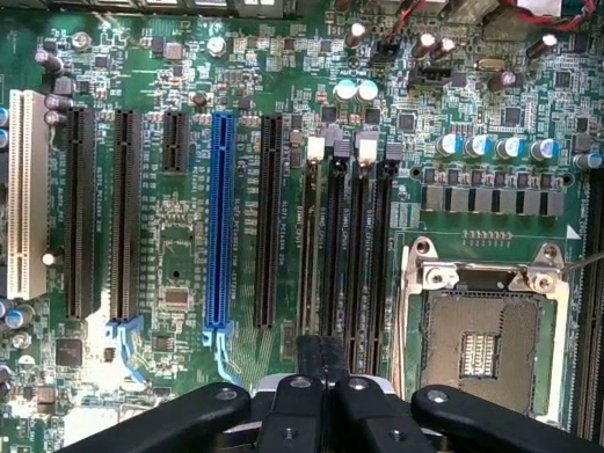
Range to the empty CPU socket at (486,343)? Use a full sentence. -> The z-distance from the camera to the empty CPU socket at (486,343) is 0.204 m.
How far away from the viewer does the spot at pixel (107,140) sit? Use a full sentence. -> The camera depth at the spot at pixel (107,140) is 0.192 m.
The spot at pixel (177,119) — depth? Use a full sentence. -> Seen from the camera, the spot at pixel (177,119) lies at a depth of 0.183 m.
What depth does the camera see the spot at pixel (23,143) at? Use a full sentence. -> The depth of the spot at pixel (23,143) is 0.176 m.
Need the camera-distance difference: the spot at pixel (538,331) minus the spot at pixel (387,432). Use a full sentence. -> Subtracting the depth of the spot at pixel (387,432) from that of the spot at pixel (538,331) gives 0.117 m.
